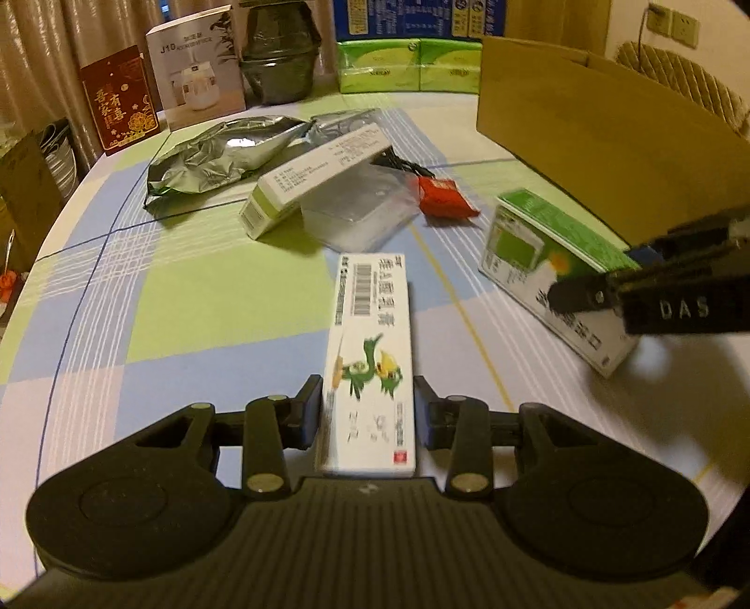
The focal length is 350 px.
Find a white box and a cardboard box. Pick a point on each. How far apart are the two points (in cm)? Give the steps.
White box: at (365, 434), depth ≈ 12.8 cm
Cardboard box: at (649, 161), depth ≈ 18.9 cm
Offset across the image ≈ 27.0 cm
Depth offset = 18.9 - 12.8 = 6.1 cm
Distance = √(offset across the image² + depth offset²) = √(27.0² + 6.1²) = 27.7 cm
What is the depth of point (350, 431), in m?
0.129
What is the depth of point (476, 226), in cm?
26.3
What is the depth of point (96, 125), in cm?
38.0
